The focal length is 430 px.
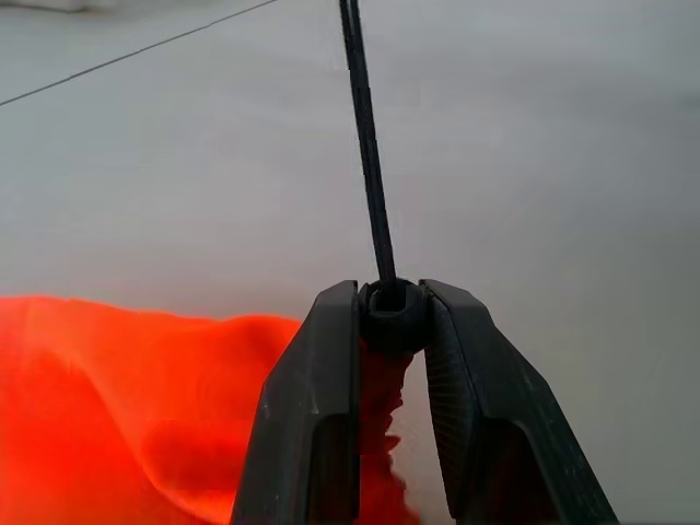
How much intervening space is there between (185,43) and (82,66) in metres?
0.073

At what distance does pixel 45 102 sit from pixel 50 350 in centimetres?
19.7

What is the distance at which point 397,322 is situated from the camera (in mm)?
86

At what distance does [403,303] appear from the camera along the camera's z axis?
92 millimetres

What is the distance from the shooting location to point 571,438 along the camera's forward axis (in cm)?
6.1

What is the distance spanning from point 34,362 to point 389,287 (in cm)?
11.4

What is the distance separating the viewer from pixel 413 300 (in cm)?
8.8

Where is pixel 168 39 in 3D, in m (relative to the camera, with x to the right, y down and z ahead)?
(-0.135, -0.171, 0.324)

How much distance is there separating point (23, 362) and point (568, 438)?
148 millimetres

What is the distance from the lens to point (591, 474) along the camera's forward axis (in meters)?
0.057

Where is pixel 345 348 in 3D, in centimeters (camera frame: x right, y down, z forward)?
(0.0, 1.4, 7.1)

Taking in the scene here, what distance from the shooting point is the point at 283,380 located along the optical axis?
67 millimetres

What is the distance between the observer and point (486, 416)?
0.198 feet

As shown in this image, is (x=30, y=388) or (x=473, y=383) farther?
(x=30, y=388)

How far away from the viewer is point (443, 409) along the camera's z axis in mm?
76

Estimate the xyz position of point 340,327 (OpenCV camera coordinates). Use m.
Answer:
(-0.001, 0.011, 0.076)

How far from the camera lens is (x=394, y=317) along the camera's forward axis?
0.086 m
